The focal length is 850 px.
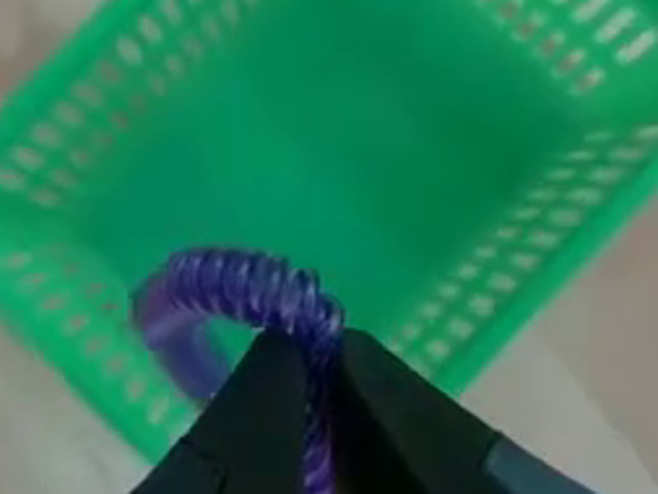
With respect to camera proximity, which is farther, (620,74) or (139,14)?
(620,74)

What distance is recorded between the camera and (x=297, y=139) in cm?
23.9

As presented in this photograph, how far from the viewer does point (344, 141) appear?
9.45 inches

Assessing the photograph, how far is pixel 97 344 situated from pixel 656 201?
158 millimetres

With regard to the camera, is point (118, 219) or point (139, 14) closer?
point (139, 14)

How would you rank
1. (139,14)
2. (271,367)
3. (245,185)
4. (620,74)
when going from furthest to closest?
(245,185) > (620,74) > (139,14) > (271,367)

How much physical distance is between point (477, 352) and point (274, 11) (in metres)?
0.112

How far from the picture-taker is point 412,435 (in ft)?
0.252

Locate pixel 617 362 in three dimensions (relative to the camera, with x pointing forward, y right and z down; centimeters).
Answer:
(24.3, 7.9, 3.2)

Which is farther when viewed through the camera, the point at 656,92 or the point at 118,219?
the point at 118,219

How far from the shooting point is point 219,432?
2.97 inches

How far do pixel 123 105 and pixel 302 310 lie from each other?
130 mm

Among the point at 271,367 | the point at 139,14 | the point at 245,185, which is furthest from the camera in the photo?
the point at 245,185

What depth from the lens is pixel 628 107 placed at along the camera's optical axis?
220mm

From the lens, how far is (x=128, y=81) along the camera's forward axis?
0.685ft

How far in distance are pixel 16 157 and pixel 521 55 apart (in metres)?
0.138

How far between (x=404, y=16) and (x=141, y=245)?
0.098 m

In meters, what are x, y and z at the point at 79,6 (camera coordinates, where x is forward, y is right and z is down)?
(0.239, -0.073, -0.070)

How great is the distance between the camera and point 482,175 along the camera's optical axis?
241mm

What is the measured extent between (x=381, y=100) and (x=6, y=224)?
0.108 metres

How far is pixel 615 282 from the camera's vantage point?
0.801ft

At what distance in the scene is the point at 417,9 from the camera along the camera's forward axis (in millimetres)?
241

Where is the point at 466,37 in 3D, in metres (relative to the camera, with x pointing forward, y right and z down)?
(0.241, 0.038, -0.059)
